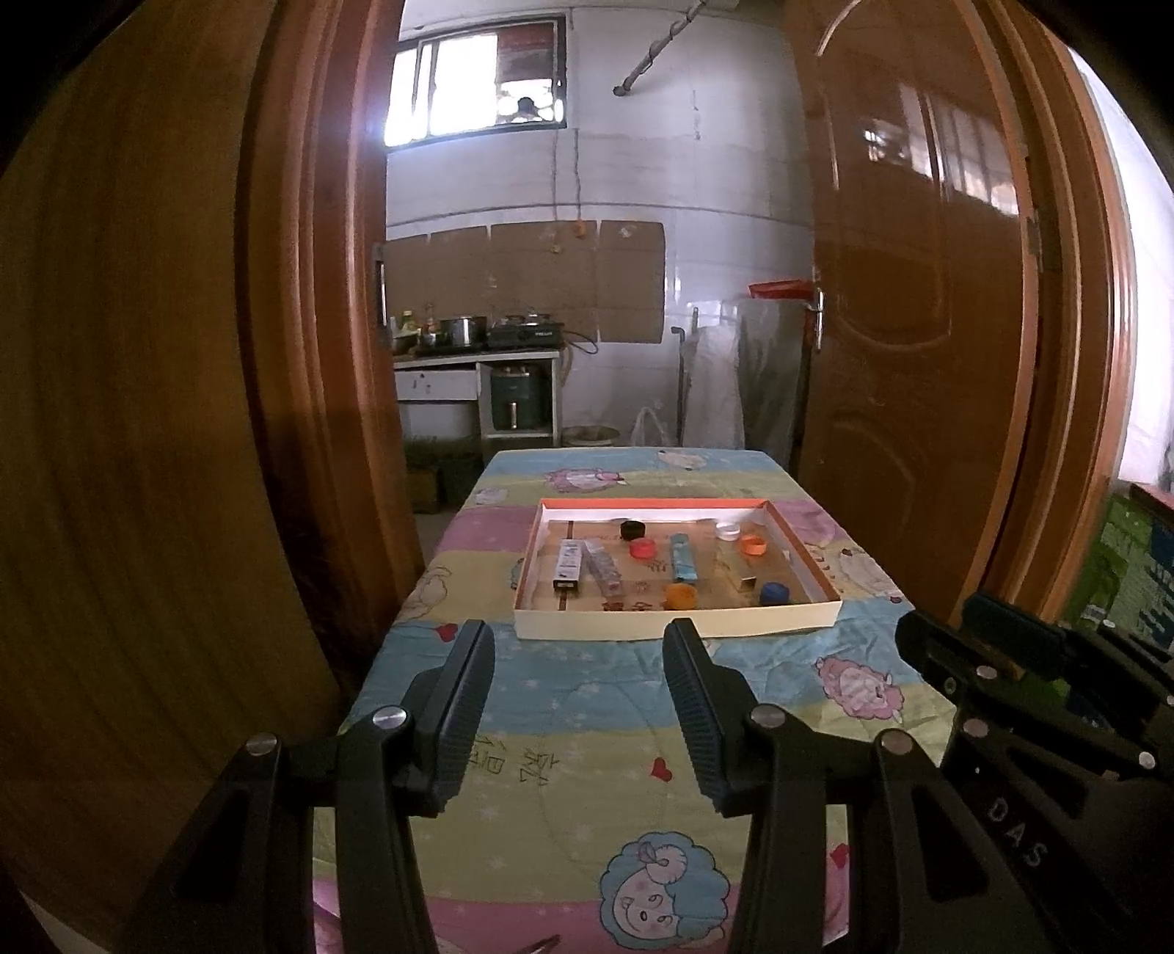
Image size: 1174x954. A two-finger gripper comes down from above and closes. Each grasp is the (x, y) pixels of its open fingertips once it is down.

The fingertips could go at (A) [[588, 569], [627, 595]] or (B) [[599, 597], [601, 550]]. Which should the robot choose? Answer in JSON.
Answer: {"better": "B", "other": "finger_hits_object"}

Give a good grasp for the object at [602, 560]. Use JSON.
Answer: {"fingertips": [[579, 578], [622, 567]]}

